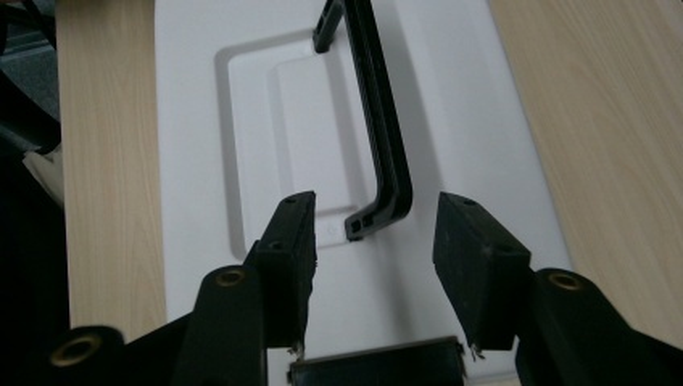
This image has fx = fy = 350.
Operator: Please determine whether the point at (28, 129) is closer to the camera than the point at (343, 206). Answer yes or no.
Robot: No
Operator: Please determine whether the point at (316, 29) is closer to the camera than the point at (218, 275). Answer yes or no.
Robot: No
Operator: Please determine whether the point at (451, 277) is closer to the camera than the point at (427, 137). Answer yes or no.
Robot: Yes
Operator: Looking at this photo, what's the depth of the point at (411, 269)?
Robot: 0.146 m
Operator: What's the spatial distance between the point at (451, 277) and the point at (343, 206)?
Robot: 0.074 m
